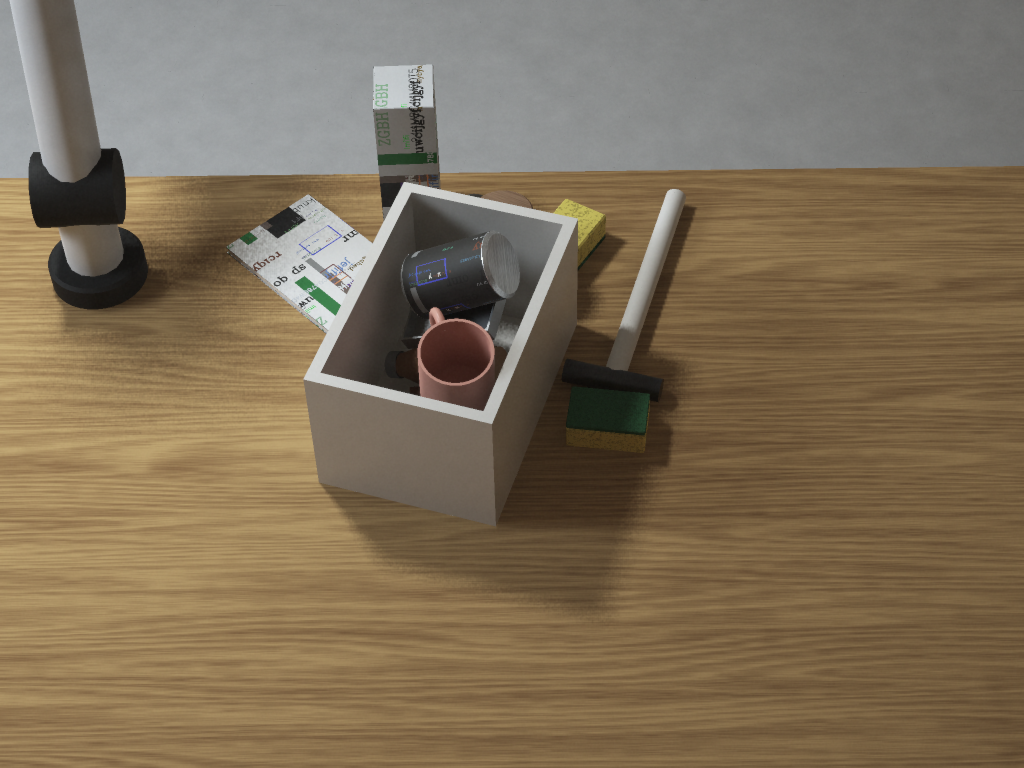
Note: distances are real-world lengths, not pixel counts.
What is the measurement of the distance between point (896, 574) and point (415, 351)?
56.1 centimetres

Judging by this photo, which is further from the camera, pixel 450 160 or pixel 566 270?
pixel 450 160

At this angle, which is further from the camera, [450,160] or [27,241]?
[450,160]

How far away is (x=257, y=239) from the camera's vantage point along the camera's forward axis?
7.577 feet

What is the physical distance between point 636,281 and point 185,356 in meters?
0.523

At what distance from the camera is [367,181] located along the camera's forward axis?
2386 mm

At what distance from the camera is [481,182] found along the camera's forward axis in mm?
2381

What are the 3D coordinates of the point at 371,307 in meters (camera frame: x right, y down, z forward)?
(-0.151, -0.082, 2.080)

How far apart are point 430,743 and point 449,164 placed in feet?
5.270

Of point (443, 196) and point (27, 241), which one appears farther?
point (27, 241)

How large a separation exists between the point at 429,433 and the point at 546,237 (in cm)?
28.9

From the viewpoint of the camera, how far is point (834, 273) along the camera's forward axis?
2272 millimetres

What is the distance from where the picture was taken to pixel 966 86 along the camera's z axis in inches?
134.53

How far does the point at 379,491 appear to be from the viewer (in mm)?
2060

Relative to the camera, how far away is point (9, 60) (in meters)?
3.506

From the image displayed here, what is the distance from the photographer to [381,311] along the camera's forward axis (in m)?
2.120

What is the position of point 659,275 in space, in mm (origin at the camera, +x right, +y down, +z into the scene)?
(171, -126, 2254)
